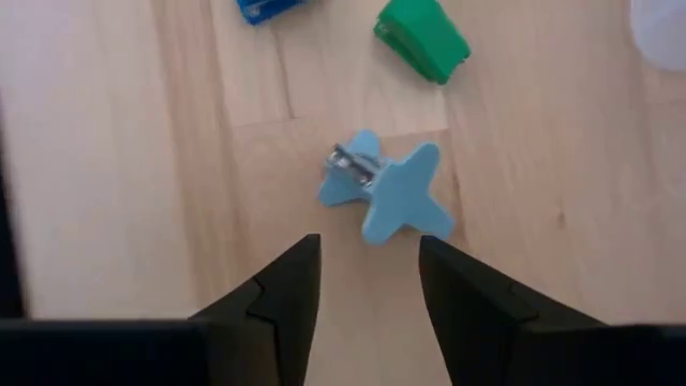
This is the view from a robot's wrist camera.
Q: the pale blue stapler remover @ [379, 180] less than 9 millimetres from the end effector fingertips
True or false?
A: False.
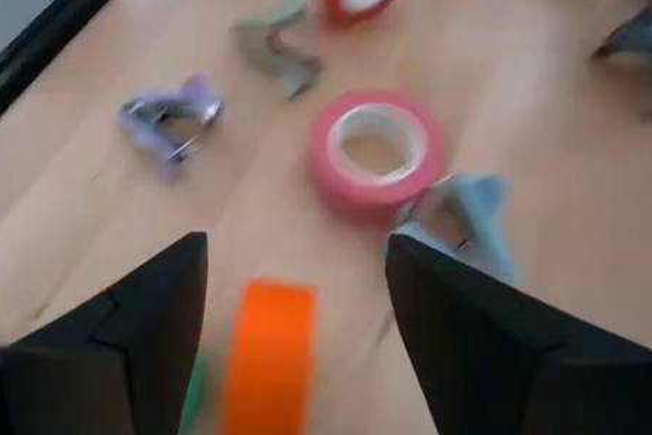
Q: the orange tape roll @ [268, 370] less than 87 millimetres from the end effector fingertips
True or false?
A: True.
